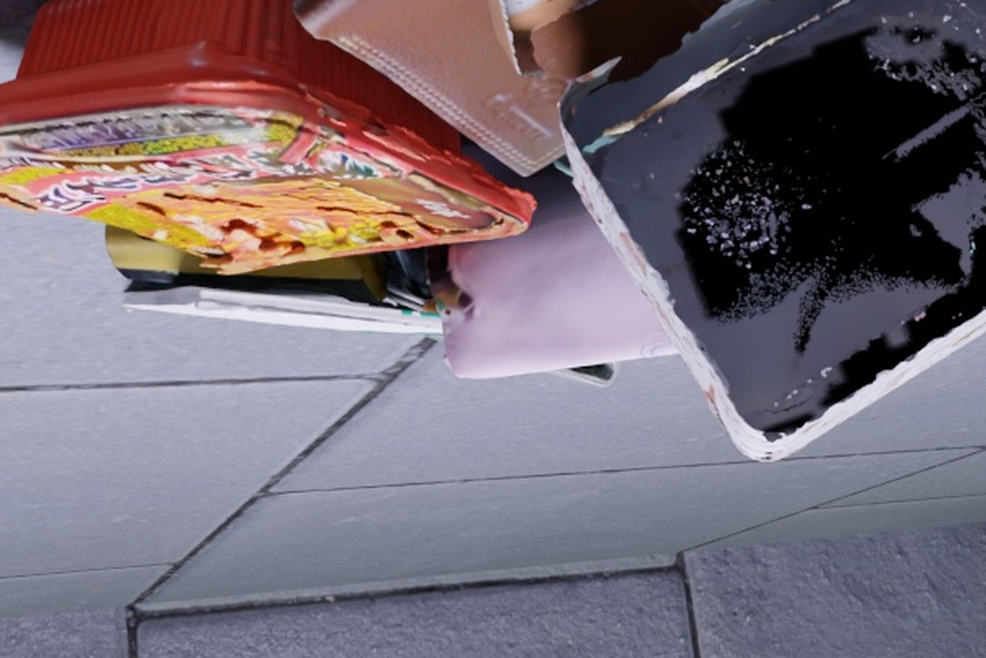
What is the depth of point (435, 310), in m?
0.884
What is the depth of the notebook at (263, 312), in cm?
79.9
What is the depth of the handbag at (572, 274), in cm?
66.4
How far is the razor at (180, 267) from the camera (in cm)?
75.0
